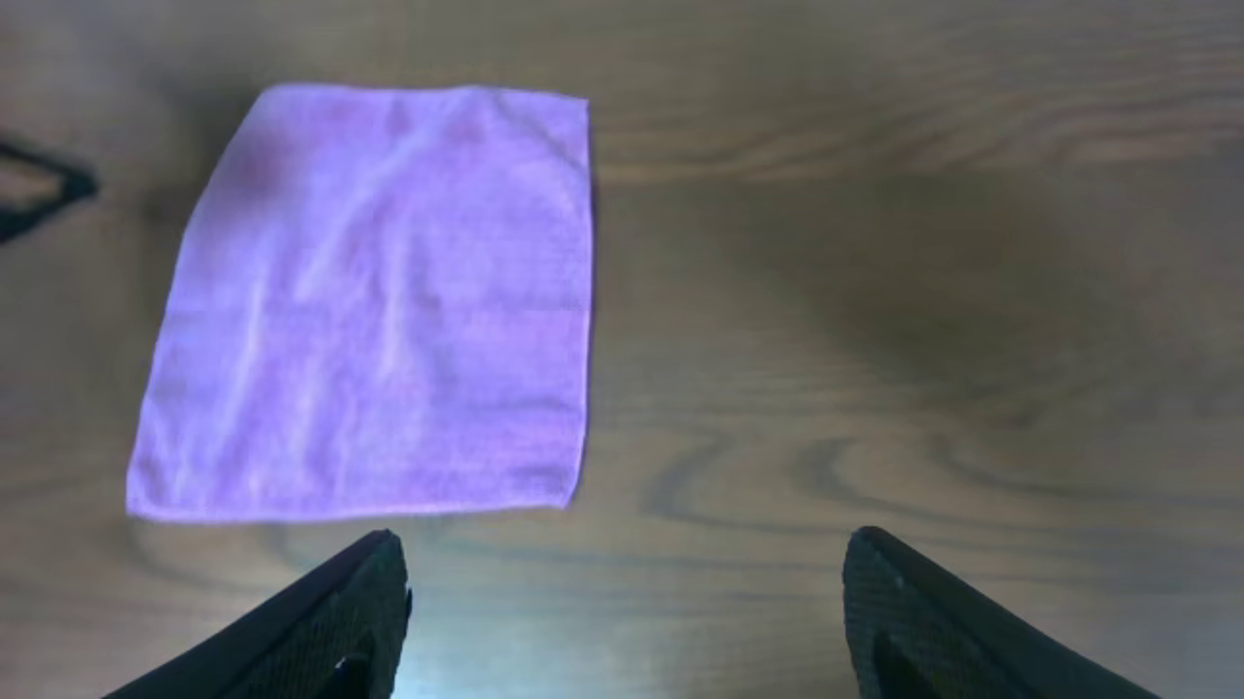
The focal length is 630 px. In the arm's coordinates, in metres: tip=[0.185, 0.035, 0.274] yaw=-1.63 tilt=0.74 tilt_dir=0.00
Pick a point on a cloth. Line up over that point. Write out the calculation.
Cloth: at (370, 385)
Spot straight below the gripper: (644, 558)
Offset right in the image ≈ -0.173 m
Offset up in the image ≈ 0.102 m
Image right, in the arm's axes = (cos(yaw), sin(yaw)) = (cos(-1.63), sin(-1.63)) = (-0.059, -0.998)
Image up, in the arm's axes = (-sin(yaw), cos(yaw)) = (0.998, -0.059)
Move = offset right · image right + offset up · image up = -0.173 · (-0.059, -0.998) + 0.102 · (0.998, -0.059) = (0.112, 0.167) m
New position = tip + move = (0.185, 0.035) + (0.112, 0.167) = (0.297, 0.202) m
Distance to move = √(0.112² + 0.167²) = 0.201 m
Lined up before moving (within 0.02 m)? 0.201 ≥ 0.02, so no
